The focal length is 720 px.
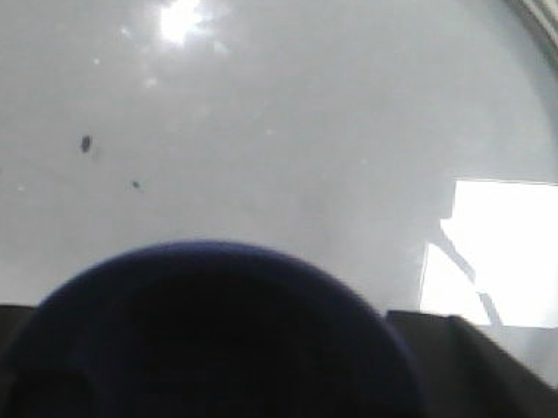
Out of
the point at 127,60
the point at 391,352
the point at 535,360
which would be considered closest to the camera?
the point at 391,352

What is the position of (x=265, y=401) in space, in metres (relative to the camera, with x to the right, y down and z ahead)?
(-0.002, 0.028, 0.104)

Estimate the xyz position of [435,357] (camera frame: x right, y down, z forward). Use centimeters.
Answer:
(2.2, 2.1, 10.5)

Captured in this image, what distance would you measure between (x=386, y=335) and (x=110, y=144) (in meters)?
0.08

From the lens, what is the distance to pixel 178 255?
0.291 feet

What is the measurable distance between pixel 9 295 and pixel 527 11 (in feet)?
0.40

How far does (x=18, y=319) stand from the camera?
4.01 inches

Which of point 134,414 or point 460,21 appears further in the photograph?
point 460,21

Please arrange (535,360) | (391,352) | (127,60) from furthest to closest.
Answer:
(535,360), (127,60), (391,352)

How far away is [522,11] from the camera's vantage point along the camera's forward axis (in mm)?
145

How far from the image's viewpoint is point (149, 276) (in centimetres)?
9.1

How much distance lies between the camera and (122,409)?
0.10 metres

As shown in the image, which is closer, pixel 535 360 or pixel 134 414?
pixel 134 414

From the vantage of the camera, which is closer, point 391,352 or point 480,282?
point 391,352

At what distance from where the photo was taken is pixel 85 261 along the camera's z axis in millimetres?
153

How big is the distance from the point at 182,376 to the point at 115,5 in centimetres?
7.6

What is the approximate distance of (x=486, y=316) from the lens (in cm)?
16.4

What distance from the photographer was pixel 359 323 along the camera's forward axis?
9.6 centimetres

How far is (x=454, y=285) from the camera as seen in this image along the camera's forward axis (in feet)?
0.53

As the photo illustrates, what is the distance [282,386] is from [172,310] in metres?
0.02

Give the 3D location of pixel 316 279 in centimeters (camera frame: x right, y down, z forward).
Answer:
(0.5, 0.9, 9.5)

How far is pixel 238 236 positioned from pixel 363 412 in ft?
0.21
